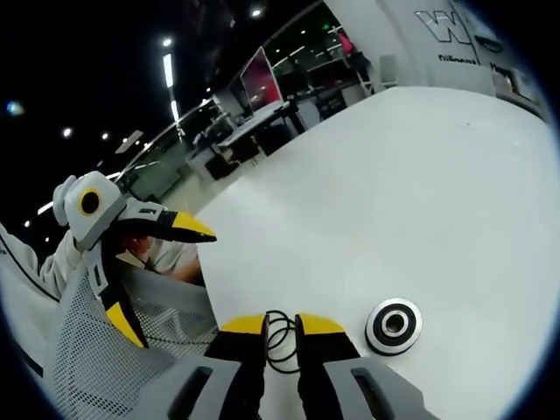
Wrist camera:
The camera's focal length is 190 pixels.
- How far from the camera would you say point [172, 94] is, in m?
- Point [172, 94] sits about 2.836m away.
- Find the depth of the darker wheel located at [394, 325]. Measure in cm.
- I'd say 9.4cm.
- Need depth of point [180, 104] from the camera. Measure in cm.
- The depth is 315.6cm.
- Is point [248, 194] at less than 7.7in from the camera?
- No.
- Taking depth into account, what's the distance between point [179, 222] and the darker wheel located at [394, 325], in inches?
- Roughly 7.9in in a straight line.
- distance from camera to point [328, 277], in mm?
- Approximately 169mm.
